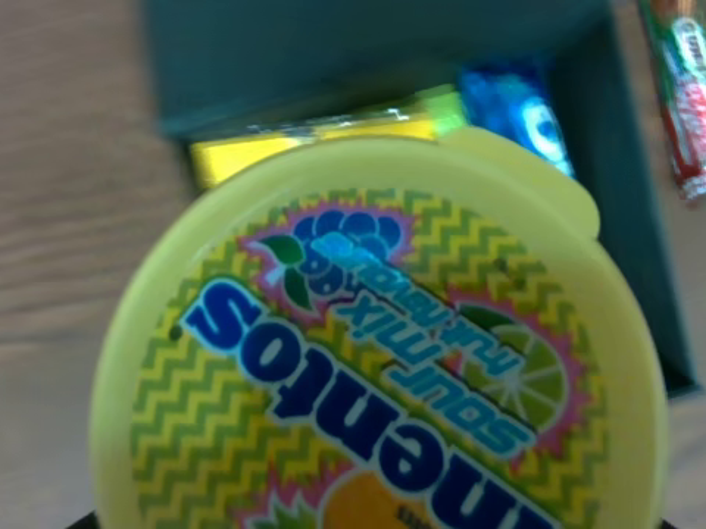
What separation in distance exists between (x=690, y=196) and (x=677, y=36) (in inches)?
3.66

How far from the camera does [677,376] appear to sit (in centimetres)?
21.2

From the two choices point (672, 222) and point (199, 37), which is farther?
point (672, 222)

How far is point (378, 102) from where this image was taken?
24.6cm

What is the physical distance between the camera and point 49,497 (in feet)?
1.00

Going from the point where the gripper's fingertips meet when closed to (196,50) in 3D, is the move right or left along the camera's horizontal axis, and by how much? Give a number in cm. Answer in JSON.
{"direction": "left", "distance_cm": 6.9}

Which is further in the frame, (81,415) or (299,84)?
(81,415)

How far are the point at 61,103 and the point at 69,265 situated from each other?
0.09 meters

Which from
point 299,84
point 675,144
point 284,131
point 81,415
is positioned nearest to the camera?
point 299,84

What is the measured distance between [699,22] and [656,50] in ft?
0.07

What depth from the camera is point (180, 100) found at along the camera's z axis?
0.647 ft

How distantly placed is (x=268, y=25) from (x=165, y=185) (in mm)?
119

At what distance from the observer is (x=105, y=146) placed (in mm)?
277

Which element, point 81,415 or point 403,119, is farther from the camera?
point 81,415

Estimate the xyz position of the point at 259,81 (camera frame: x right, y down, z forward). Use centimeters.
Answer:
(-3.8, -7.4, 19.6)

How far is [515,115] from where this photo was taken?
0.23 metres

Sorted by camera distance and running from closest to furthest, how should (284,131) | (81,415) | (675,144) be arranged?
1. (284,131)
2. (675,144)
3. (81,415)

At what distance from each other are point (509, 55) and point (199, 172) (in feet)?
0.58

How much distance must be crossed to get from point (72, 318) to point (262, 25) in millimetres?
205

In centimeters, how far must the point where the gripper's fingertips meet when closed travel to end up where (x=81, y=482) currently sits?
29.0

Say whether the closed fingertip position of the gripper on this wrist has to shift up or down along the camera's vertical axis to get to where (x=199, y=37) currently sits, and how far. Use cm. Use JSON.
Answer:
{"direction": "up", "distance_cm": 13.1}

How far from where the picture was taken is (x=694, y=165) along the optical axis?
0.26m

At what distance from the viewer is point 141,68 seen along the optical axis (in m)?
0.27

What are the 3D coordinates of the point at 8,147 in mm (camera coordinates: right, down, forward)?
(-196, -66, 278)

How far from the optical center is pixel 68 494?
0.30 meters

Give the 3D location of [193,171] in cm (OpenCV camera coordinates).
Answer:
(-9.1, -5.3, 27.7)

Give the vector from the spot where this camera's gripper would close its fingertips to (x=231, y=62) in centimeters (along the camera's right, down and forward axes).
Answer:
(-5.3, -11.8, 10.5)
